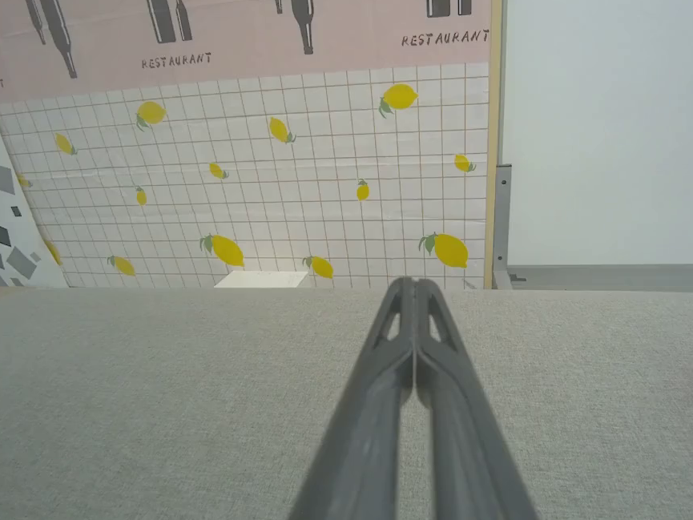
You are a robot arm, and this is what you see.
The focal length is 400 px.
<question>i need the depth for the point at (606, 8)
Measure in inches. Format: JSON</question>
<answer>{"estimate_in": 29.8}</answer>
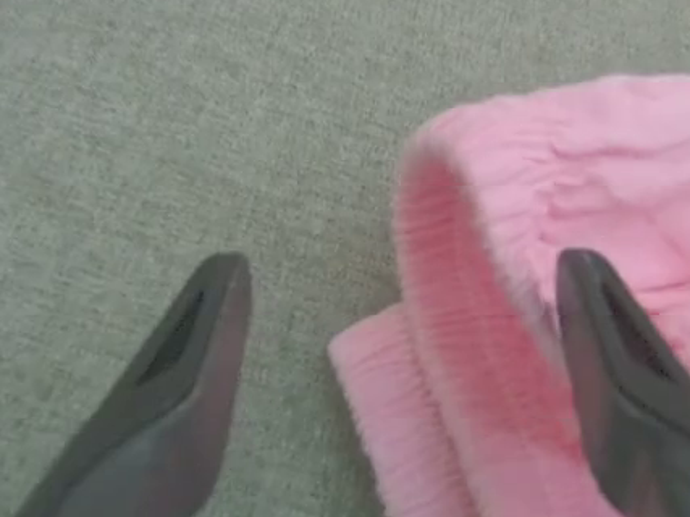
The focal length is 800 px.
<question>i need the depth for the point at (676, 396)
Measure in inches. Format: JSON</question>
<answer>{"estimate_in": 3.2}</answer>
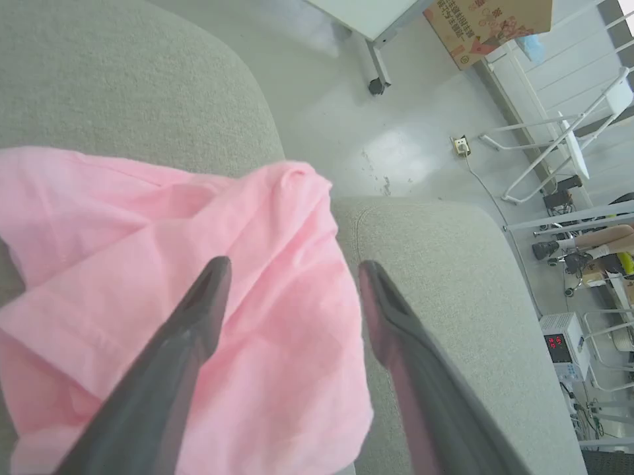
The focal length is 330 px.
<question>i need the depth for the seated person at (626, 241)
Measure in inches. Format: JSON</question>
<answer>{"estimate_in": 94.0}</answer>
